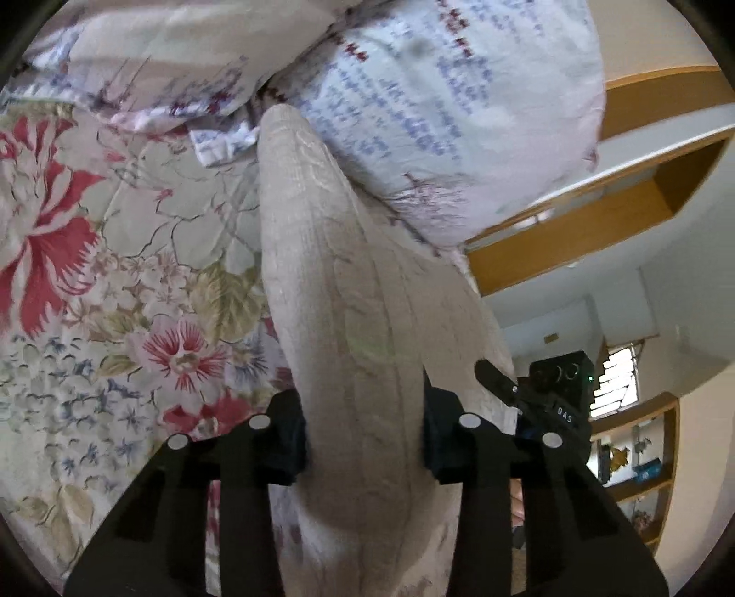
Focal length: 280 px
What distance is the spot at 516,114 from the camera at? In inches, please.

About 8.3 in

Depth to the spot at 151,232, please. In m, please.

About 0.100 m

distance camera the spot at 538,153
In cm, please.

About 26.7 cm

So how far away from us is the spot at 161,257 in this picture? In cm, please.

About 10.3 cm

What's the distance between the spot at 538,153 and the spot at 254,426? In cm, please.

About 38.1 cm

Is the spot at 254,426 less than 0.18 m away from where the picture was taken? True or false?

True

